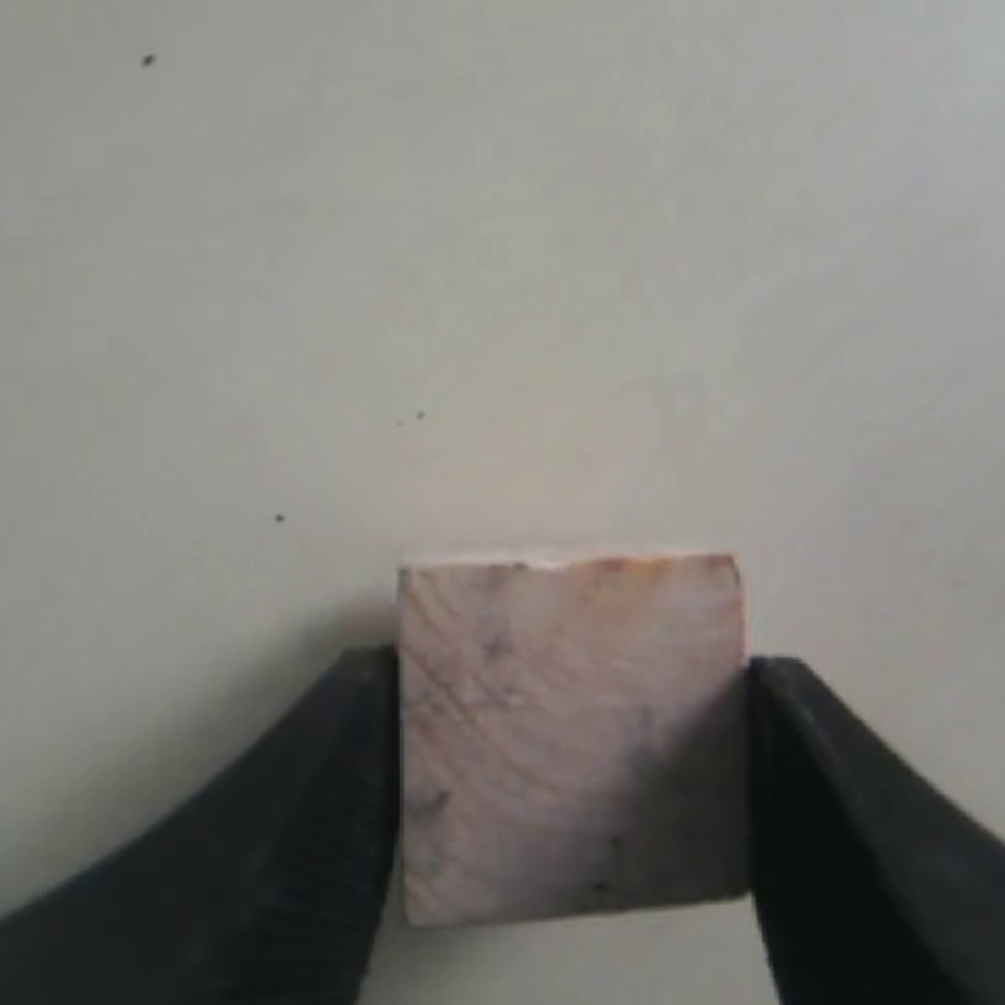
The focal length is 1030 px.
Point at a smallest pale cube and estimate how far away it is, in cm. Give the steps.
Position in the image: (572, 689)
Edges: (568, 561), (578, 914)
Size in the image = √((578 − 568)² + (914 − 561)²) = 353 px
Real size ≈ 3.6 cm
Distance from the camera = focal length × real size / size in the image = 1030 × 3.6 / 353 = 10.5 cm
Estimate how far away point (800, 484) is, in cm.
16.9
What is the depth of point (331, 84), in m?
0.16
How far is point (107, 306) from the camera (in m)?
0.15
